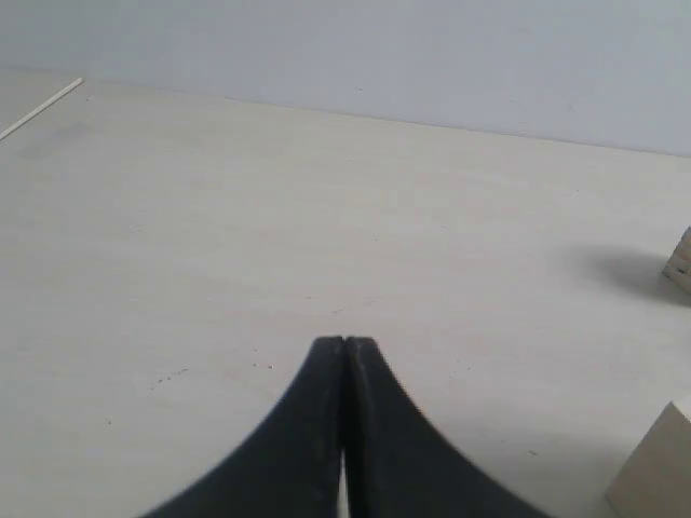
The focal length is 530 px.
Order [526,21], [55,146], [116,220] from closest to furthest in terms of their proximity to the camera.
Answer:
[116,220], [55,146], [526,21]

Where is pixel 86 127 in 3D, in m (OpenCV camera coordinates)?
(-0.270, -0.112, 0.563)

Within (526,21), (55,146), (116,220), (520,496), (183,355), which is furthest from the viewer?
(526,21)

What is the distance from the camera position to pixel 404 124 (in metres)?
0.648

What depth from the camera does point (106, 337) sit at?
1.107 ft

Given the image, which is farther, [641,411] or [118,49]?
[118,49]

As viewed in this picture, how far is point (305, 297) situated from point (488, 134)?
0.375m

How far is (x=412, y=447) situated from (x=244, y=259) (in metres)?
0.348

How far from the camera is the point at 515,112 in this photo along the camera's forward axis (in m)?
0.642

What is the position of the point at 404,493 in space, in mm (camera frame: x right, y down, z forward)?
(7, 30, 63)

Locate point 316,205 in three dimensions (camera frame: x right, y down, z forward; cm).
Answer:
(-2.5, -2.6, 48.4)

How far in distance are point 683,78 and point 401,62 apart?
12.37 inches

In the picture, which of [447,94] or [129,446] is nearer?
[129,446]

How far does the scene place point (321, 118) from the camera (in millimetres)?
642

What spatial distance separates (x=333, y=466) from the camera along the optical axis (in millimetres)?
72

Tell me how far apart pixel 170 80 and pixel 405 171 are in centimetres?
31.9

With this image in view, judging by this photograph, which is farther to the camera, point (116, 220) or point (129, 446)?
point (116, 220)

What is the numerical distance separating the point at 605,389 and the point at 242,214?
0.999ft

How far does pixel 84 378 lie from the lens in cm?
31.2

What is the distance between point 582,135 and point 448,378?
1.444ft

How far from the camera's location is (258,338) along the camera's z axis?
348 mm

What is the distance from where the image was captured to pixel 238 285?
38.7cm

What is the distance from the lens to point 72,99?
0.612m
